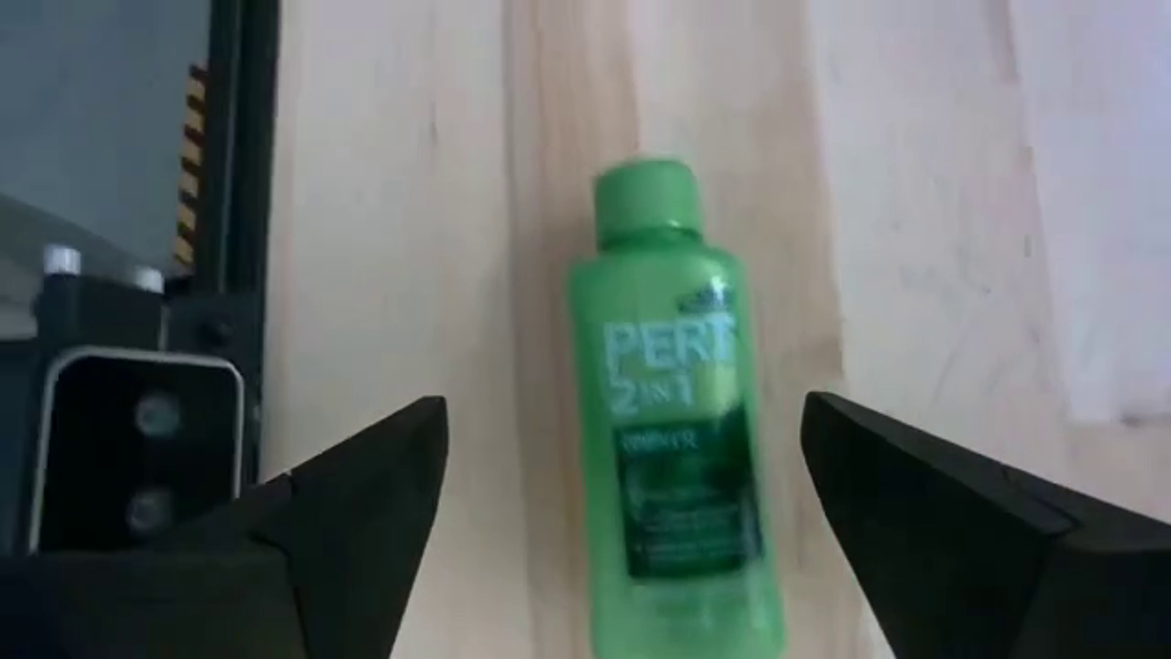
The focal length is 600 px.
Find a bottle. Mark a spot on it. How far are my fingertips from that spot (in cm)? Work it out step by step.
Where the fingertips would meet: at (640, 429), depth ≈ 10.9 cm
Bottle: at (685, 597), depth ≈ 10.3 cm
Ahead = object depth − fingertip depth = 10.3 − 10.9 = -0.6 cm
Right of the fingertips ≈ 0.7 cm
Down from the fingertips ≈ 2.8 cm
Total distance = √(ahead² + right² + down²) = √((-0.6)² + 0.7² + 2.8²) = 2.9 cm
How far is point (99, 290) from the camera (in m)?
0.12
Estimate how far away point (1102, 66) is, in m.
0.13
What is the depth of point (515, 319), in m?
0.14
